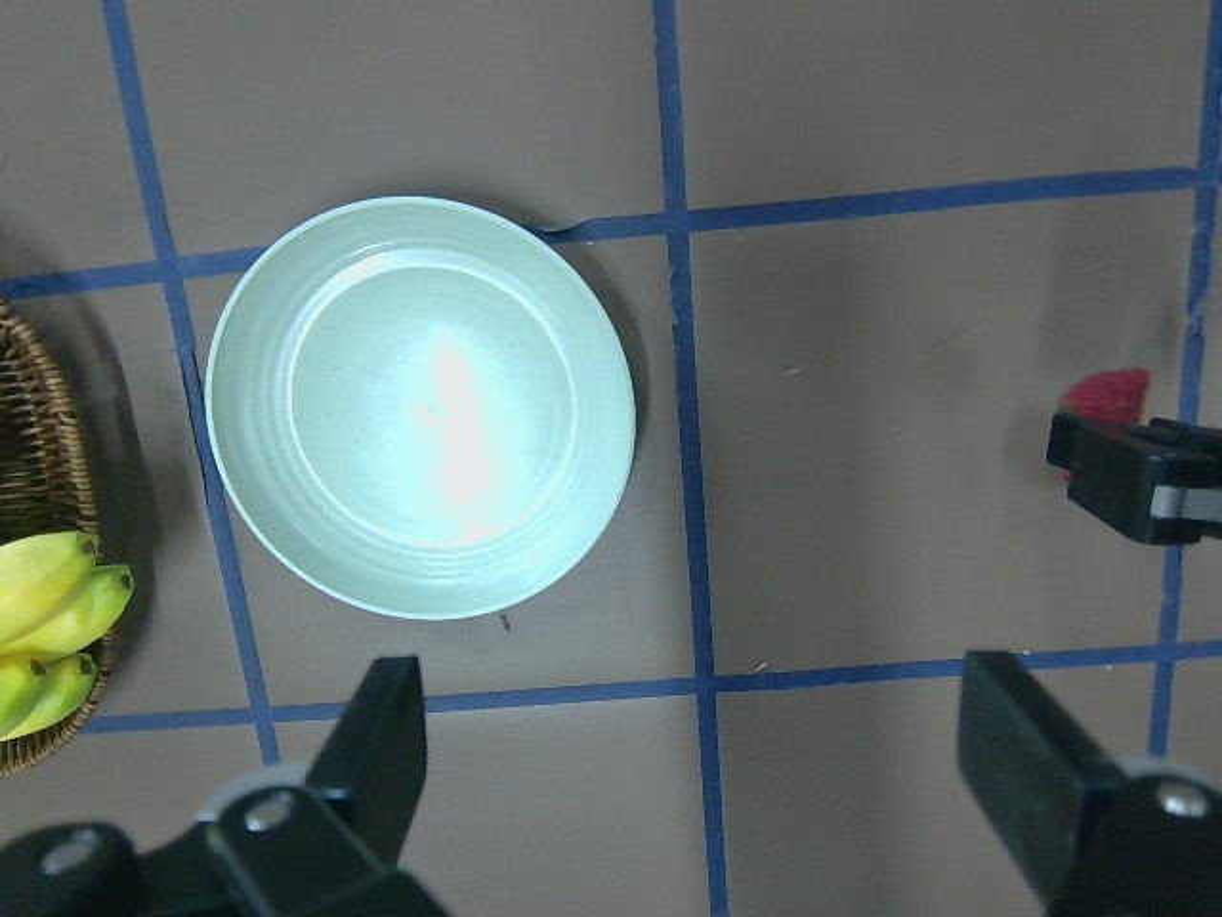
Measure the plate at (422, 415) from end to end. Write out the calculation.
True span ~ 19.5 cm
Opposite edges: (209, 425), (630, 390)
Span in pixels = sqrt((630 - 209)**2 + (425 - 390)**2) = 422 px
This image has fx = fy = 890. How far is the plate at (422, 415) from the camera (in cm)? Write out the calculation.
Distance = focal length * true span / span in pixels = 890 * 19.5 / 422 = 41.1 cm
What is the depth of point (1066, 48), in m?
0.385
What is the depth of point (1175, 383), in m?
0.422
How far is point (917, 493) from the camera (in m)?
0.439
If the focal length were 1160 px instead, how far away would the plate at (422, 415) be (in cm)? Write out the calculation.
Distance = focal length * true span / span in pixels = 1160 * 19.5 / 422 = 53.6 cm
